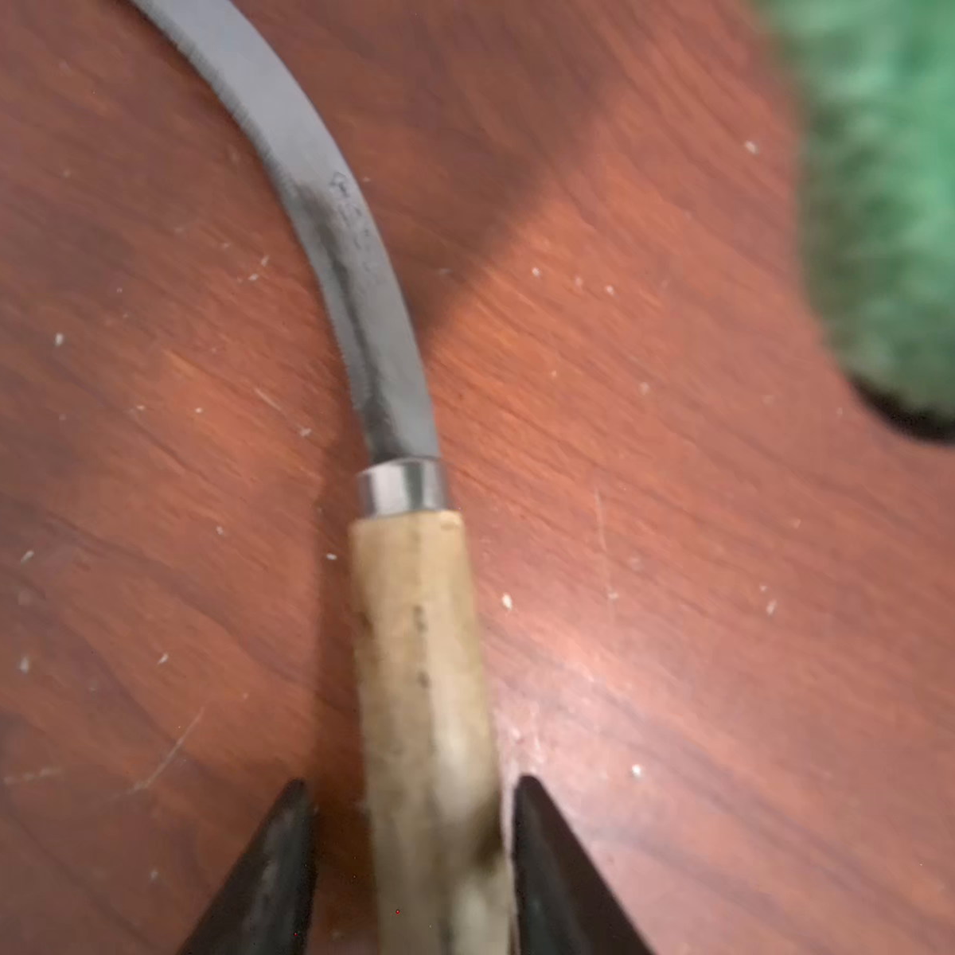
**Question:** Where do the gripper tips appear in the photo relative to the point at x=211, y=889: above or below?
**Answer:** above

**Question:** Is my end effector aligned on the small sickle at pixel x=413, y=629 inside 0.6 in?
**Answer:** no

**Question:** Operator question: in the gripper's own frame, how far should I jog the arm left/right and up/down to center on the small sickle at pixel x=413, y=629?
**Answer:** left 0.001 m and up 0.031 m

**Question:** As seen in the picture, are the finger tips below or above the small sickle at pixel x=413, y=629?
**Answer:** below

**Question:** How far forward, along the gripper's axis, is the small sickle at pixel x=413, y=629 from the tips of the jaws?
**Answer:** 0.005 m

